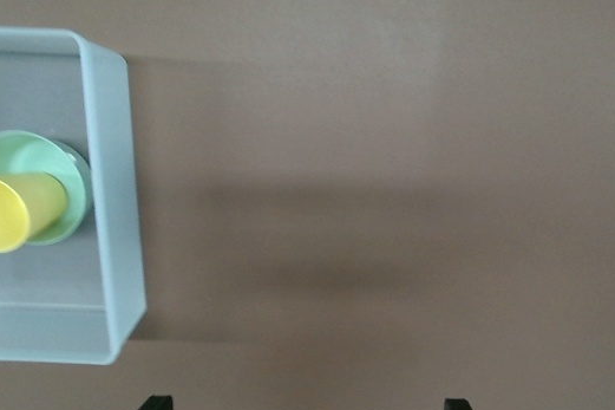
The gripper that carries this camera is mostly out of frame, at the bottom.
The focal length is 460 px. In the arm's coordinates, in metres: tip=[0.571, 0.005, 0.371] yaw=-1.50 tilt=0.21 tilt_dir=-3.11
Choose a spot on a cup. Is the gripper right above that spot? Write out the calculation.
Cup: pixel (4, 212)
Where the gripper would land: (332, 187)
Gap right in the picture ≈ -0.303 m
Gap up in the picture ≈ 0.007 m, ignoring height (the point only appears below the landing spot because of the viewpoint)
Picture right, in the arm's axes = (cos(yaw), sin(yaw)) = (cos(-1.50), sin(-1.50)) = (0.071, -0.997)
Picture up, in the arm's axes = (-sin(yaw), cos(yaw)) = (0.997, 0.071)
Move = gap right · picture right + gap up · picture up = -0.303 · (0.071, -0.997) + 0.007 · (0.997, 0.071) = (-0.015, 0.303) m
Target = tip + move = (0.571, 0.005) + (-0.015, 0.303) = (0.556, 0.308) m
Length of the move = √((-0.015)² + 0.303²) = 0.303 m
Lined up (within 0.02 m)? 0.303 ≥ 0.02, so no
